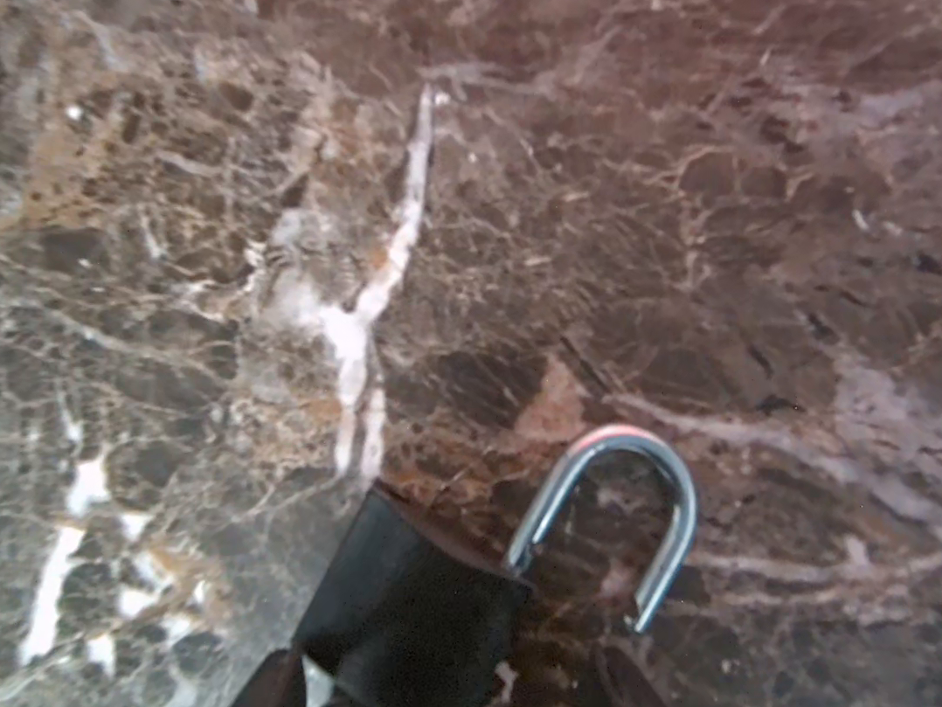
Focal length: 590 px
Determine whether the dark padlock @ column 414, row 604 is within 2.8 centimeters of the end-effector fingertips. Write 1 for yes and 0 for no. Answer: 1
